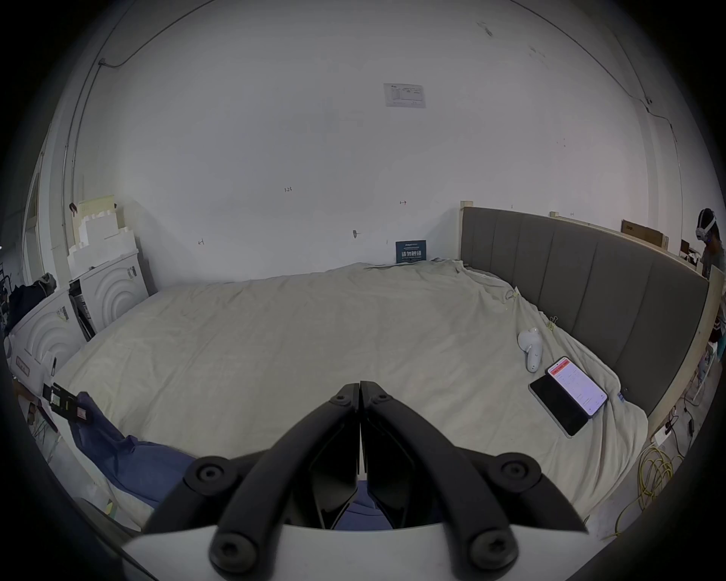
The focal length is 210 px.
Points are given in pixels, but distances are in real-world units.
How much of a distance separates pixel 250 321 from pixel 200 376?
27.6cm

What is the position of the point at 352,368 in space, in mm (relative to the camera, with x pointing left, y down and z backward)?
(25, 171, -452)

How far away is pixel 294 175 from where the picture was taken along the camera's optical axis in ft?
3.31

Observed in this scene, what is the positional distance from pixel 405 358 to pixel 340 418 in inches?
16.53

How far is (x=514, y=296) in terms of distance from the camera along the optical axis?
2.027 ft

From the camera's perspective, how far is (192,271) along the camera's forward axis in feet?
3.83

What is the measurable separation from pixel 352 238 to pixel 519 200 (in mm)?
1137

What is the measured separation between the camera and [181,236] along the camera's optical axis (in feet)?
3.52

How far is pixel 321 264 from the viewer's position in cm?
120.5

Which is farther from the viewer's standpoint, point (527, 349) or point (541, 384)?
point (527, 349)

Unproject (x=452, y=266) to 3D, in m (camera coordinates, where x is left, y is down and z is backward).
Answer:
(-0.428, -0.117, -0.977)

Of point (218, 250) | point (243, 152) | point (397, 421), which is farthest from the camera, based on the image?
point (218, 250)

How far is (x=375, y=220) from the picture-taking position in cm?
113.1

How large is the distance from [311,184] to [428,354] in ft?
3.31

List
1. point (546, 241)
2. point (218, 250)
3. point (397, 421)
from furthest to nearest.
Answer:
point (218, 250) → point (546, 241) → point (397, 421)

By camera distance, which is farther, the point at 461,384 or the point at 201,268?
the point at 201,268

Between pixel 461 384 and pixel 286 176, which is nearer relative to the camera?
pixel 461 384

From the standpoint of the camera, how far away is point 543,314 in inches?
18.63

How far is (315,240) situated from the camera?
1.15 meters

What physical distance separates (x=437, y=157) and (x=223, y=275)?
1473 millimetres

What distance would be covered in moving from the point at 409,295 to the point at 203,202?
130.2 centimetres

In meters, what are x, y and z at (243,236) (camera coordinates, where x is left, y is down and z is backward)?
(0.705, -0.318, -1.115)

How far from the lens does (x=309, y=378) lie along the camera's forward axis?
0.43 meters
